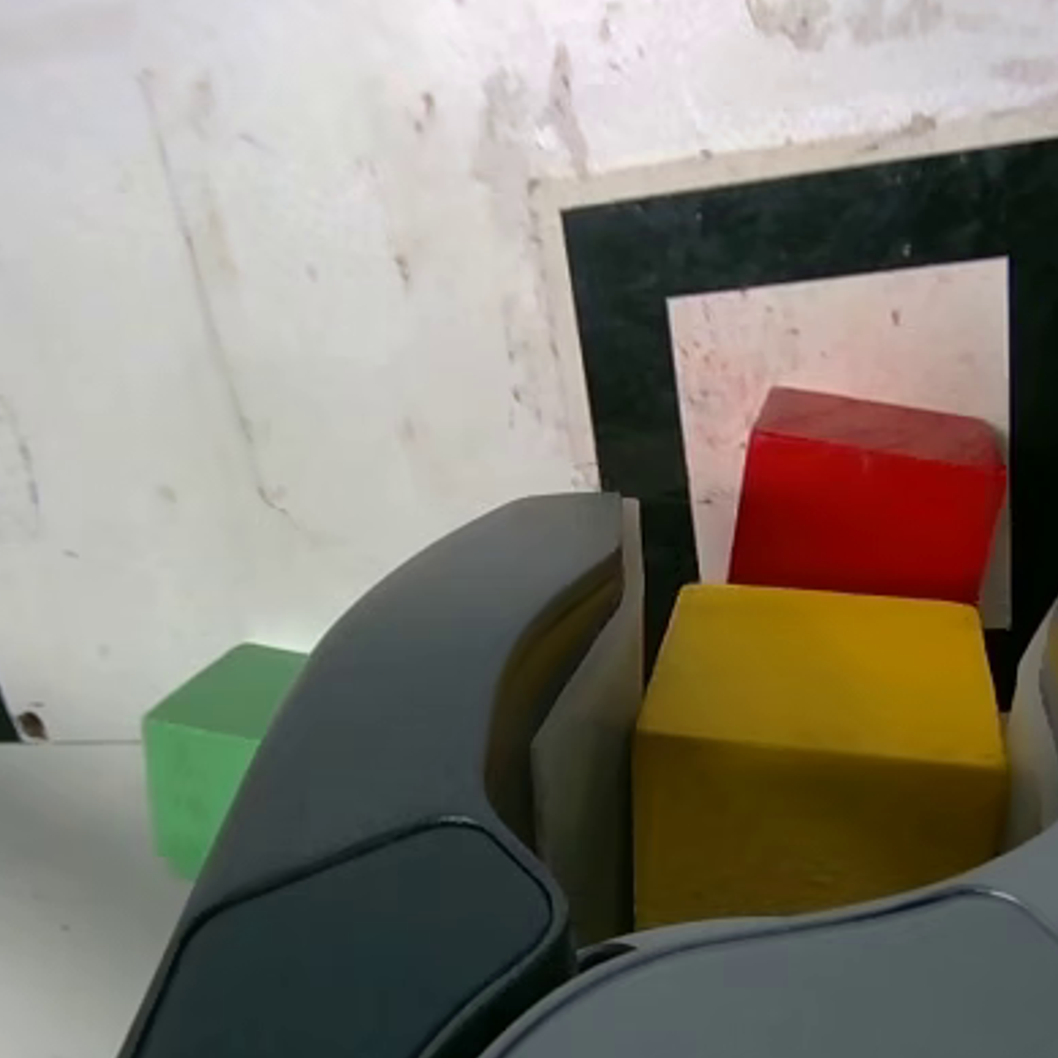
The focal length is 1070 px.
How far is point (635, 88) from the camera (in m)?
0.186
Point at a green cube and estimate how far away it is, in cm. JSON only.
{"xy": [208, 727], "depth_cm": 21.8}
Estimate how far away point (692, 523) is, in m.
0.217
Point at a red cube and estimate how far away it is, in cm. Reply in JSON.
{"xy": [866, 496], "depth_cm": 16.5}
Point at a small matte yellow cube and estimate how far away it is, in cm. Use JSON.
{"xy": [762, 795], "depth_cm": 11.2}
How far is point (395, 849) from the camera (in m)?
0.074
